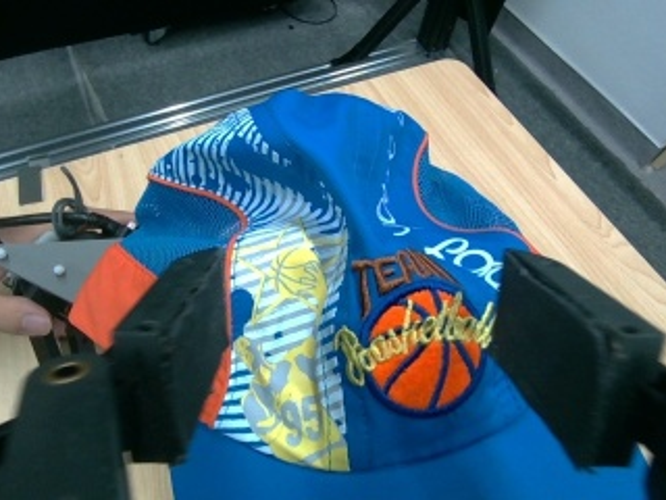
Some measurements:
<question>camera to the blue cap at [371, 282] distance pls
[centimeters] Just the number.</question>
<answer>11.0</answer>
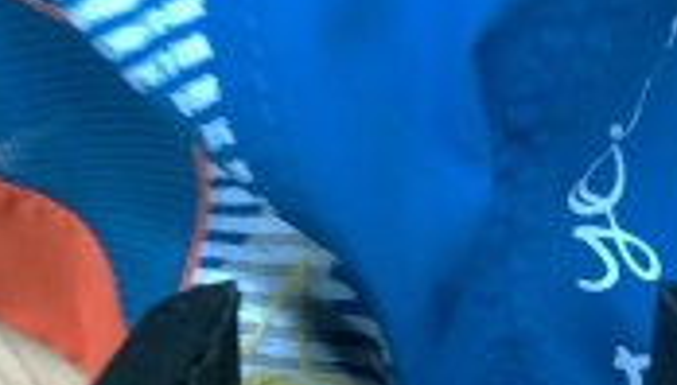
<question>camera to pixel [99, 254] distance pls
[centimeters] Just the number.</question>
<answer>15.1</answer>
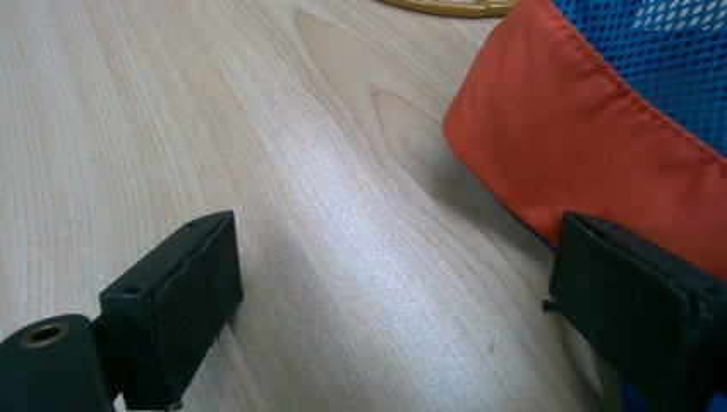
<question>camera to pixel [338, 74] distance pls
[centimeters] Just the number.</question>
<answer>13.9</answer>
